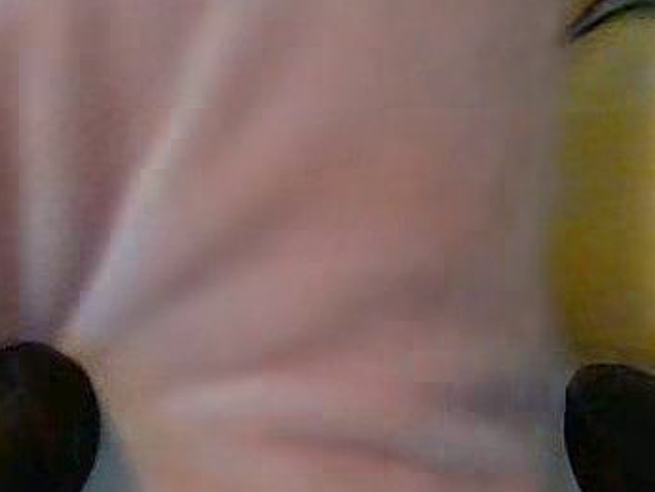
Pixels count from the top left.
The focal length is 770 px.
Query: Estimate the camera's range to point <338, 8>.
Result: It's 98 millimeters away.
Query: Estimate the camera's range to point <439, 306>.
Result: It's 101 millimeters away.
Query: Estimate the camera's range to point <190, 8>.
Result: It's 96 millimeters away.
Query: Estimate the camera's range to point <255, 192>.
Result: It's 97 millimeters away.
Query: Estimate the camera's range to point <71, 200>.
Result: It's 95 millimeters away.
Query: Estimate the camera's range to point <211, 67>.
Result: It's 96 millimeters away.
